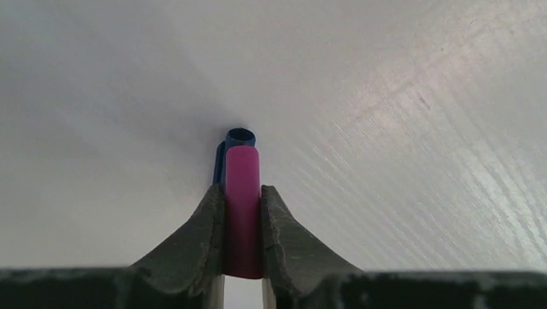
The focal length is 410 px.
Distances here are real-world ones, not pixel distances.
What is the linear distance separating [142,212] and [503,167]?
15.1cm

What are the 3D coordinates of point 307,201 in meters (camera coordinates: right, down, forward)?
(0.014, 0.020, 0.176)

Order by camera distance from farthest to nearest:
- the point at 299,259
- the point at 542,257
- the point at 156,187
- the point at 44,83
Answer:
the point at 542,257 > the point at 156,187 > the point at 44,83 > the point at 299,259

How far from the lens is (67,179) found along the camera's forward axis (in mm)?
165

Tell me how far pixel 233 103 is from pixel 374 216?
80mm

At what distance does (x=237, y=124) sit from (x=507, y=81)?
0.098 m

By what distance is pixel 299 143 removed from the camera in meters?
0.160

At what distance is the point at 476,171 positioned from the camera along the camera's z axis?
17.1cm

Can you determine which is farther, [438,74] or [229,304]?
[229,304]

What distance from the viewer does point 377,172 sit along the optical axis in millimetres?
169

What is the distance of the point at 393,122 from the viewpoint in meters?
0.157

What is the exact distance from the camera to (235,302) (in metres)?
0.209

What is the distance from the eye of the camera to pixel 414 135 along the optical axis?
0.161 meters

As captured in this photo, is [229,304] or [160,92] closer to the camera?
[160,92]

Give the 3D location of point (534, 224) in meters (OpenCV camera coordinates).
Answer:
(0.114, 0.031, 0.188)

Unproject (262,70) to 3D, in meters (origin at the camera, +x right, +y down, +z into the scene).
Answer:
(-0.004, -0.030, 0.144)

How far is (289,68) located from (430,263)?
11.9cm

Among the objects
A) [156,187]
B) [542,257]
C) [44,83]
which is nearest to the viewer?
[44,83]

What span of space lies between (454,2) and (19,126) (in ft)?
0.528

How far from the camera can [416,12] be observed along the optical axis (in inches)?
5.34

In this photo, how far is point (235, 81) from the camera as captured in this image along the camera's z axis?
0.145 metres

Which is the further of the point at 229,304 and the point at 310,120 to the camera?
the point at 229,304

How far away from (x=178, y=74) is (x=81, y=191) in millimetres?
69
